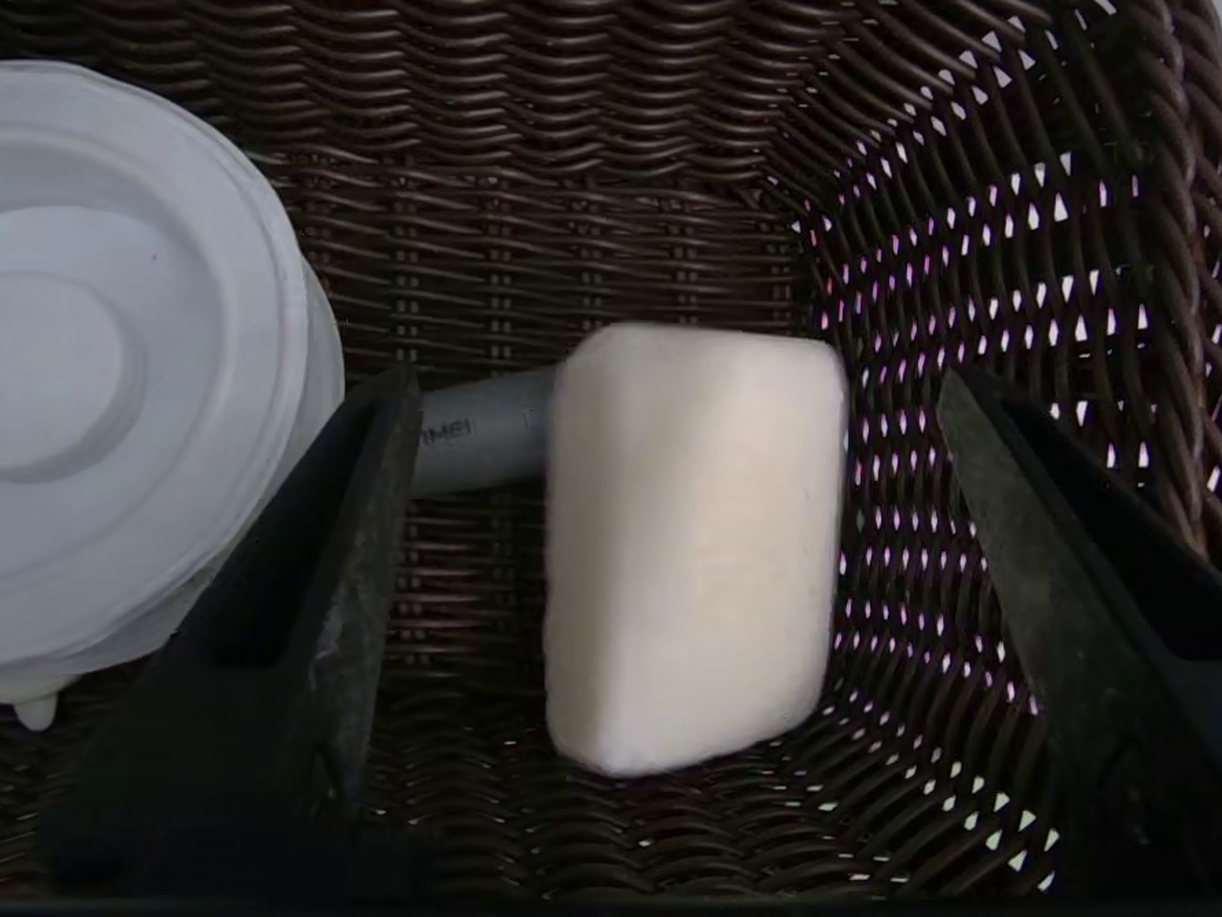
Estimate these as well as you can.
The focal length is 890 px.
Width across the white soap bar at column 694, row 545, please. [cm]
6.1
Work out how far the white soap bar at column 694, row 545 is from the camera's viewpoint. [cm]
17.0
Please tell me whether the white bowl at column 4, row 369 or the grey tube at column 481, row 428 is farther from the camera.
grey tube
